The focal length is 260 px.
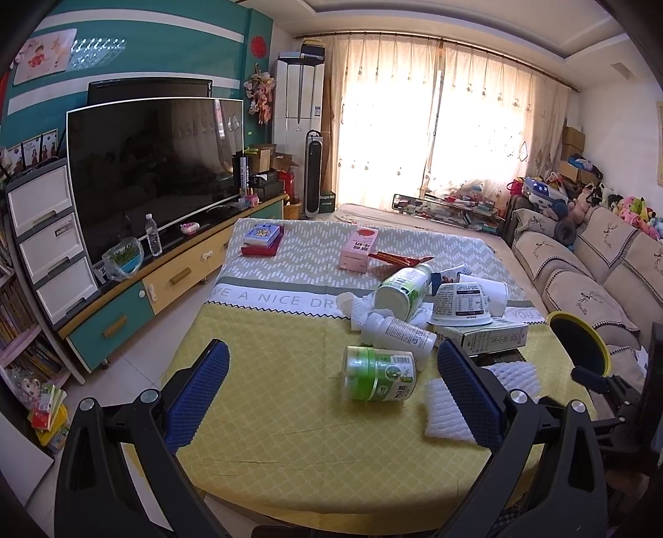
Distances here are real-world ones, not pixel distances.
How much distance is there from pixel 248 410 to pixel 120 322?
1.16 metres

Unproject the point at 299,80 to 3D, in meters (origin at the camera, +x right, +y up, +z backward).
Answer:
(-0.305, 1.963, -2.044)

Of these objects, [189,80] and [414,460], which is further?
[189,80]

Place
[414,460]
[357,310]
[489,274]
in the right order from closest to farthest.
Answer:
[414,460], [357,310], [489,274]

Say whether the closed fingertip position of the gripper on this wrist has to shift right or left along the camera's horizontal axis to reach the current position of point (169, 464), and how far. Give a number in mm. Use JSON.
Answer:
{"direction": "left", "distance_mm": 38}

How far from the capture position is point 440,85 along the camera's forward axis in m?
2.03

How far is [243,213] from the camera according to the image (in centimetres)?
174.3

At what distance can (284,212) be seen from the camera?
2.36 metres

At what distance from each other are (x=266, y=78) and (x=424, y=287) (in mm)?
2579

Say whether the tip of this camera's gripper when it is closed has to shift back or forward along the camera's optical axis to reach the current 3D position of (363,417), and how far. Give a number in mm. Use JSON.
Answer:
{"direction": "forward", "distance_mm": 93}

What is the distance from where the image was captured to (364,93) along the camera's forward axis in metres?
2.35

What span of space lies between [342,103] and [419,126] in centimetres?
92.2

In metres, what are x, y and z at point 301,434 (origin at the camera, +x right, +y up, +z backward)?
(-0.027, -0.152, -0.204)

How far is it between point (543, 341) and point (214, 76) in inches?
99.64

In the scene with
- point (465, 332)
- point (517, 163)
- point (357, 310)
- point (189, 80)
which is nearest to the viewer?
point (465, 332)

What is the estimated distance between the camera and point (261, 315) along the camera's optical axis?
1.130 feet

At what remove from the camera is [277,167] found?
222.5 cm

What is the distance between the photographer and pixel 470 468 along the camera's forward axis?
162mm

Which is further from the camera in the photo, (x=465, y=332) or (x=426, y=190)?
(x=426, y=190)

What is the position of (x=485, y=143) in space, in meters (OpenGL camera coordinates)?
(1.730, 1.443, -2.178)

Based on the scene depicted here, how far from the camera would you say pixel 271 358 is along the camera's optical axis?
11.11 inches

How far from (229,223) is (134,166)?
2.521 feet

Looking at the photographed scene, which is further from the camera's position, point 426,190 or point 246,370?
point 426,190

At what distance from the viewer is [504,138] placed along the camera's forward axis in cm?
205.7

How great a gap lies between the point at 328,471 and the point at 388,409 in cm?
9.1

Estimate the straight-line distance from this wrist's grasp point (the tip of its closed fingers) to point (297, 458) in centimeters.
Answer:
14.3

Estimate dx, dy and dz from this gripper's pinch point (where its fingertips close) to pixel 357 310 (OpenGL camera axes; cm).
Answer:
(3.6, -1.3, -19.5)
